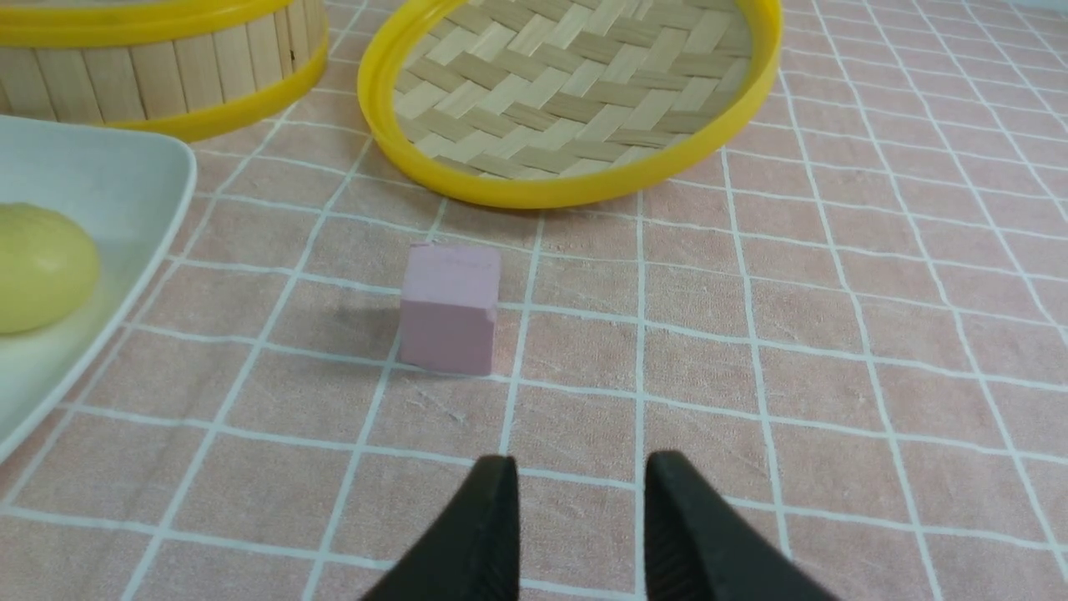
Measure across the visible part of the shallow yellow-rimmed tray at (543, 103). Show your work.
Actual span ≈ 20.4 cm
Opposite edges: (360, 104), (761, 104)
Span in pixels = 761 - 360 = 401 px
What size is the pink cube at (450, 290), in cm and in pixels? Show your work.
Actual span ≈ 4.8 cm
Opposite edges: (443, 371), (454, 246)
Span in pixels = √((454 - 443)² + (371 - 246)²) = 125 px
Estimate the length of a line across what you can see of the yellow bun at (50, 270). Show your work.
Actual span ≈ 4.1 cm
Opposite edges: (50, 210), (50, 324)
Span in pixels = 324 - 210 = 114 px
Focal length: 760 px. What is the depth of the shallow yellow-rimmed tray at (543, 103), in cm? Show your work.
Distance = focal length · actual span / span in pixels = 760 · 20.4 / 401 = 38.7 cm
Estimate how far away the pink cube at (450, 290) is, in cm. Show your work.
Distance = focal length · actual span / span in pixels = 760 · 4.8 / 125 = 29.2 cm
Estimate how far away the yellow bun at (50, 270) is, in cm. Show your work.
Distance = focal length · actual span / span in pixels = 760 · 4.1 / 114 = 27.3 cm
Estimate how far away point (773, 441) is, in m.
0.279
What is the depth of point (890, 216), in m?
0.402
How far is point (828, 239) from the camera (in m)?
0.380
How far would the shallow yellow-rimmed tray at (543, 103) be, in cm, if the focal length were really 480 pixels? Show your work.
Distance = focal length · actual span / span in pixels = 480 · 20.4 / 401 = 24.4 cm
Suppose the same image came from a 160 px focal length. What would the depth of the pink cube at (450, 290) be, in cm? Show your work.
Distance = focal length · actual span / span in pixels = 160 · 4.8 / 125 = 6.1 cm
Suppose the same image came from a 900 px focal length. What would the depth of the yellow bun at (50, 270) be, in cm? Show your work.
Distance = focal length · actual span / span in pixels = 900 · 4.1 / 114 = 32.4 cm
